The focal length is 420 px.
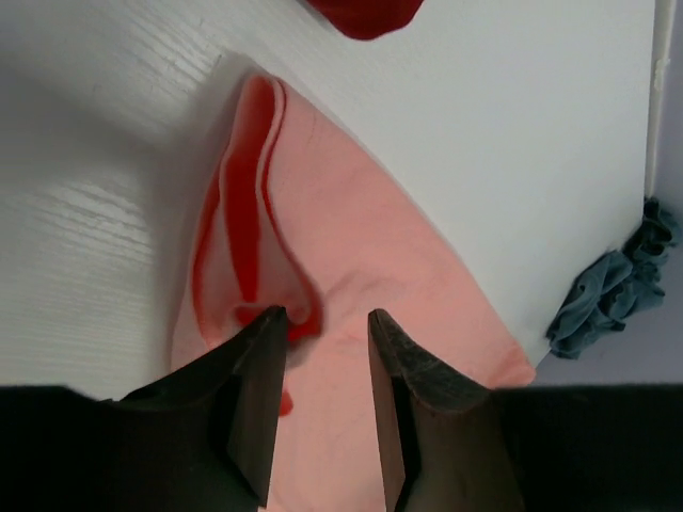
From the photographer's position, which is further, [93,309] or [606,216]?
[606,216]

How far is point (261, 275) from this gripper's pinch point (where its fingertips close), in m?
0.059

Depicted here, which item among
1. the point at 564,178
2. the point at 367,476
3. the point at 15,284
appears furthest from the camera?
the point at 367,476

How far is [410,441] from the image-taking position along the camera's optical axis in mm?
62

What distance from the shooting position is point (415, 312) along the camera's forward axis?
358mm

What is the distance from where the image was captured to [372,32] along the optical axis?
0.149 m

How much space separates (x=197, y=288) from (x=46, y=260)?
5.9 cm

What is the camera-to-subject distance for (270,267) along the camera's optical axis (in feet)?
0.654

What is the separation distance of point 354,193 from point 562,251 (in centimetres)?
41.5

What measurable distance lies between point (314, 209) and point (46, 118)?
0.369 ft

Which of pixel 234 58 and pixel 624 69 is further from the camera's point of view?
pixel 624 69

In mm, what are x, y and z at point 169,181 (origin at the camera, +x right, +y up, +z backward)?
(-68, 31, -161)

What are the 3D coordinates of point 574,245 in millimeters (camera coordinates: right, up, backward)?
(307, 22, -553)

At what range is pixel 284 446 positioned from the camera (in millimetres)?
341

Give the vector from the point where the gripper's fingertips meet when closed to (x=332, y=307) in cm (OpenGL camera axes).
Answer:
(-0.2, -1.3, -11.4)

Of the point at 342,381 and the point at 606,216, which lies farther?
the point at 606,216

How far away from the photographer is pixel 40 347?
0.165 meters

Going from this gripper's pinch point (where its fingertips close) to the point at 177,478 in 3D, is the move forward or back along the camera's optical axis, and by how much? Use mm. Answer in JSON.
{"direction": "back", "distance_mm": 91}

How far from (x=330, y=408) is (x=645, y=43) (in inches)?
16.19

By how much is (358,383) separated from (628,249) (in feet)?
2.125

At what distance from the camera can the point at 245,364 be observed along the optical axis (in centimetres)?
8.8

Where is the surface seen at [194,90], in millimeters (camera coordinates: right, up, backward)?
(-53, 61, -147)

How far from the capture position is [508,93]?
269 mm

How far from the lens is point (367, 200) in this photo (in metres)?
0.235

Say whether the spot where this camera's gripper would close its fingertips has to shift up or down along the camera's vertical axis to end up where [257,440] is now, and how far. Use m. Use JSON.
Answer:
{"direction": "down", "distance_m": 0.026}

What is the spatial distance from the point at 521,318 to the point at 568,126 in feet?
1.015

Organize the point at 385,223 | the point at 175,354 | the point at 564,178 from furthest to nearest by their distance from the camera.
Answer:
the point at 564,178 → the point at 385,223 → the point at 175,354
